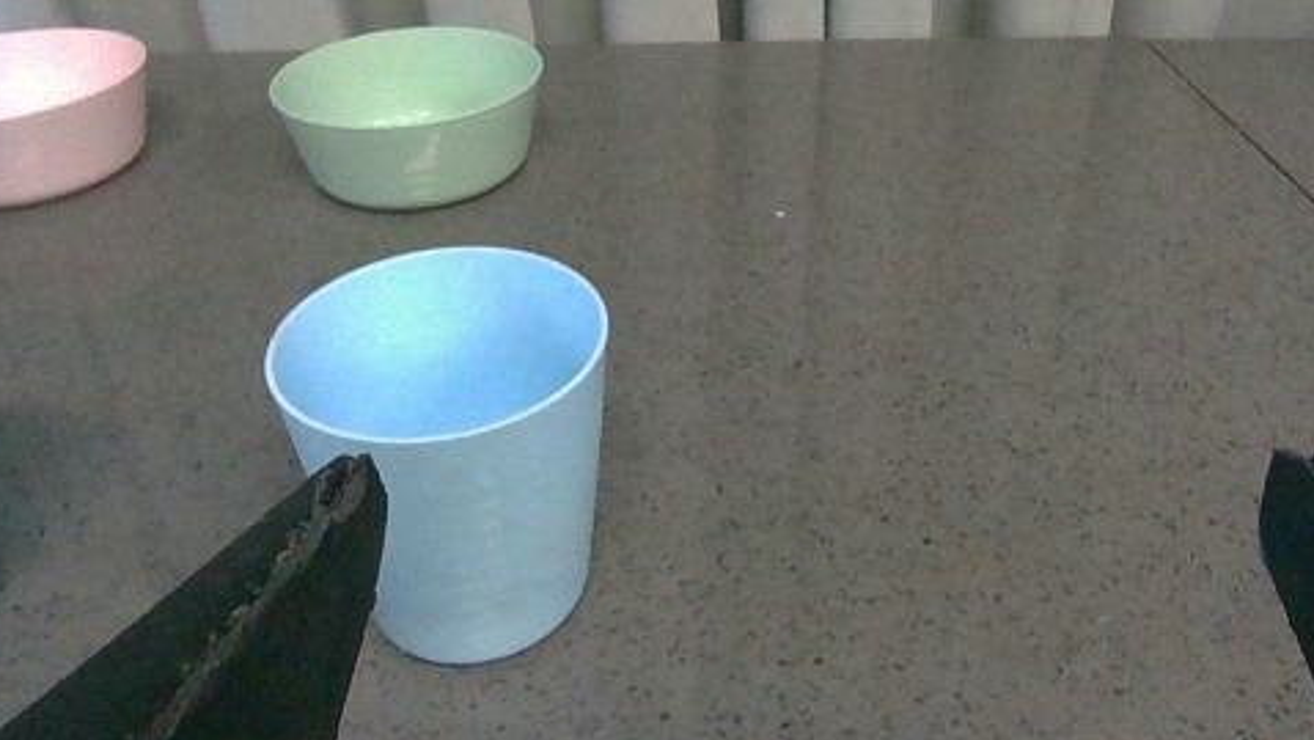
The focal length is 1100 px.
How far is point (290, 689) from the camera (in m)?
0.08
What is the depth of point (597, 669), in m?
0.27
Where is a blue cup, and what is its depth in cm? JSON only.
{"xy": [449, 367], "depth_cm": 29.0}
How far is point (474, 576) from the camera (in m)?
0.25
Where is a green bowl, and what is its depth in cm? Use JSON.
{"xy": [358, 100], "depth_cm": 52.7}
